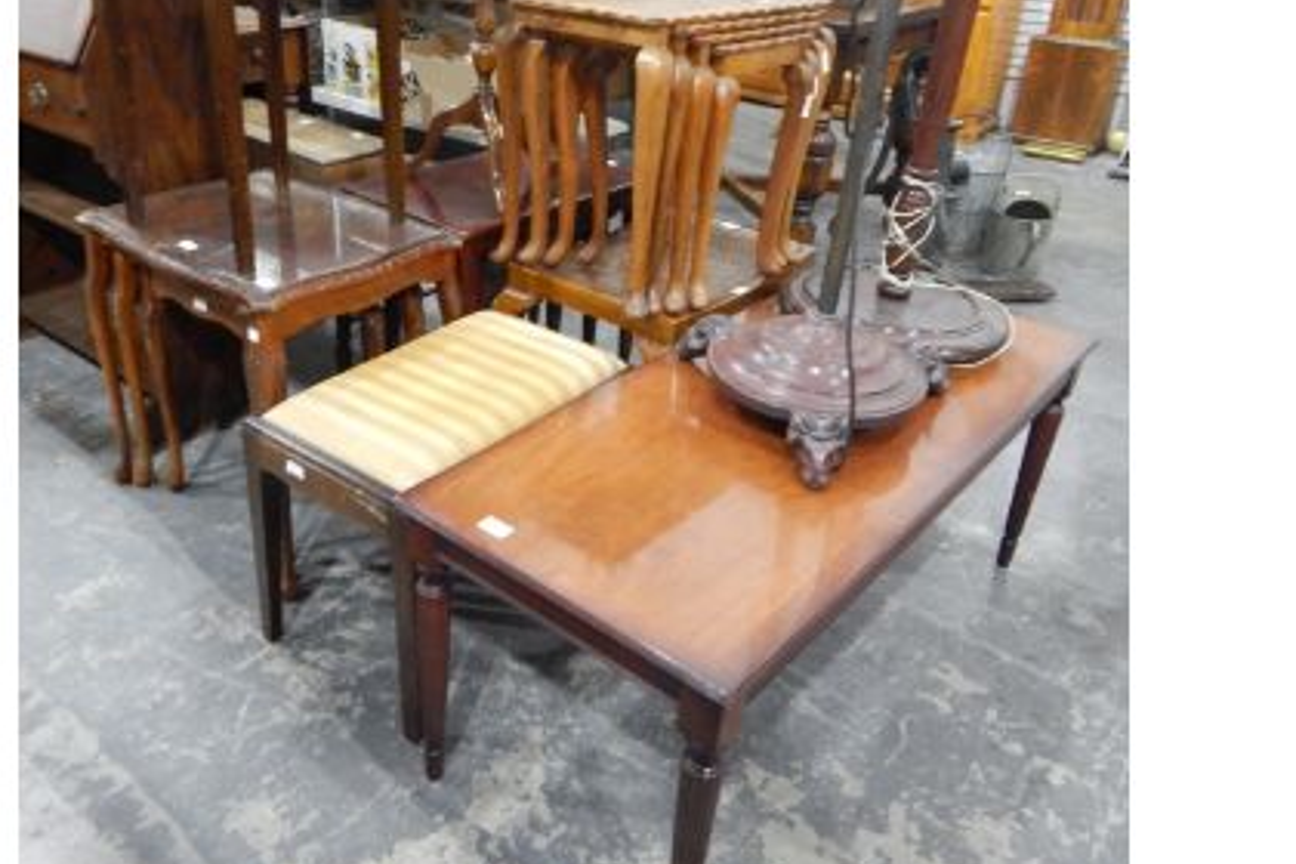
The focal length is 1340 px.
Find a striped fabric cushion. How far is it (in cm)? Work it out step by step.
Location: (442, 396)
Opposite edges: (266, 421), (606, 353)
Apparent size = √((606 − 266)² + (421 − 353)²) = 347 px
Real size ≈ 54.0 cm
Distance = focal length × real size / apparent size = 1340 × 54.0 / 347 = 208.5 cm
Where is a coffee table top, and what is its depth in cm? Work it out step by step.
Location: (717, 513)
Opposite edges: (458, 563), (1081, 359)
Apparent size = √((1081 − 458)² + (563 − 359)²) = 656 px
Real size ≈ 86.4 cm
Distance = focal length × real size / apparent size = 1340 × 86.4 / 656 = 176.5 cm
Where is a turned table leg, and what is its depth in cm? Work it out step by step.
Location: (646, 168)
Opposite edges: (634, 316), (655, 47)
Apparent size = √((655 − 634)² + (316 − 47)²) = 270 px
Real size ≈ 43.2 cm
Distance = focal length × real size / apparent size = 1340 × 43.2 / 270 = 214.4 cm
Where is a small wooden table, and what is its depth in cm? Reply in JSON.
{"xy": [668, 134], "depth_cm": 219.5}
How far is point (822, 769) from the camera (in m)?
2.102
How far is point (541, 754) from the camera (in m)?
2.098
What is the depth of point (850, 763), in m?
2.116
